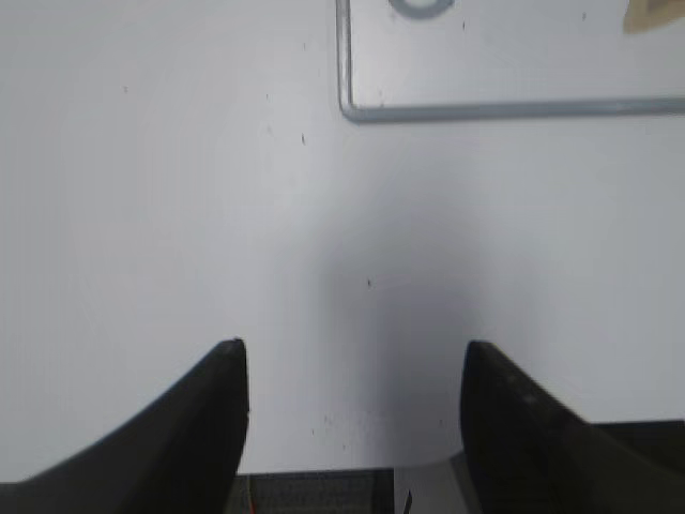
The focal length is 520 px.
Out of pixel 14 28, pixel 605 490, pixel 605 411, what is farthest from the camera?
pixel 605 411

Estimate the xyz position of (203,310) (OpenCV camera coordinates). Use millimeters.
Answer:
(-83, 42, 317)

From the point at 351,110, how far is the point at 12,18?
7.73 inches

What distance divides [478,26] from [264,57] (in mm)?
122

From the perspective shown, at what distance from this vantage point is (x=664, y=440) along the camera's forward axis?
1.089 feet

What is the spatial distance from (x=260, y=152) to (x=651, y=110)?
0.738 ft

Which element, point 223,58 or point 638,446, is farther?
point 638,446

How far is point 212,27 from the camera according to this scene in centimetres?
29.8

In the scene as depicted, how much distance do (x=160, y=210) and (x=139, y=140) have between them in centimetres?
4.1

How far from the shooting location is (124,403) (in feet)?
1.062

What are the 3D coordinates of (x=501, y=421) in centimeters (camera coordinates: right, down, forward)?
(3.0, 3.5, 10.1)

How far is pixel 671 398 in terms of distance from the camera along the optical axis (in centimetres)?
32.7

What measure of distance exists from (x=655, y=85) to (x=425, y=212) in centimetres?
14.7

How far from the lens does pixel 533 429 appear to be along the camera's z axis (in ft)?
0.285

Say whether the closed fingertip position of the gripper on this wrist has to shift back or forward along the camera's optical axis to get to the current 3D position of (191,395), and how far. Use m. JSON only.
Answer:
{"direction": "back", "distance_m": 0.029}

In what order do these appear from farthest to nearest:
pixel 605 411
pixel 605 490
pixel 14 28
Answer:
pixel 605 411
pixel 14 28
pixel 605 490

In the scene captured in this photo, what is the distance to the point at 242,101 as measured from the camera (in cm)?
30.3

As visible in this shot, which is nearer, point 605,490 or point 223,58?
point 605,490

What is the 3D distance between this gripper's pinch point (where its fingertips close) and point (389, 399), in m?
0.217

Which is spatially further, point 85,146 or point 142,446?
point 85,146

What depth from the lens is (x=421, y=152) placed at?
1.010 feet

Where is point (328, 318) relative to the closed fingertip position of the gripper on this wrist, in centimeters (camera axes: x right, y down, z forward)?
(-1.1, 1.6, 19.8)

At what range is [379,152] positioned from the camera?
308 mm

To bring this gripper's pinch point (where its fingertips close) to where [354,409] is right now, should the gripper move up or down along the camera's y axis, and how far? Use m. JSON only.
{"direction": "down", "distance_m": 0.073}

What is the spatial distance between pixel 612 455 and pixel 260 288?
25.7 cm

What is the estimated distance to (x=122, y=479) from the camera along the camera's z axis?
0.222 feet

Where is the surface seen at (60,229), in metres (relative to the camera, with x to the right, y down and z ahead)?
(-0.165, -0.006, 0.311)
